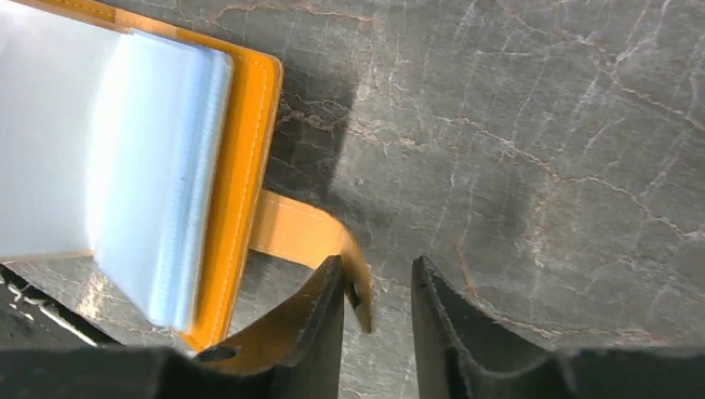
Distance of the surface at [101, 306] relative to the surface at [516, 18]? I need it in meters.
Close to 0.210 meters.
Please identify which of the surface at [516, 18] and the surface at [101, 306] is nearest the camera.
I'd say the surface at [516, 18].
Tell which is farther away: the surface at [62, 194] or the surface at [570, 138].
It would be the surface at [62, 194].
At what distance from the camera does the surface at [399, 205] appear? I need it in meters.
It's about 0.172 meters away.
Let me know whether the surface at [579, 239] is farther from the camera than 0.3 meters. Reply YES or NO.
NO
What depth would a depth sensor at the camera report for the surface at [318, 146]? I need it in meters.
The camera is 0.177 meters from the surface at [318, 146].
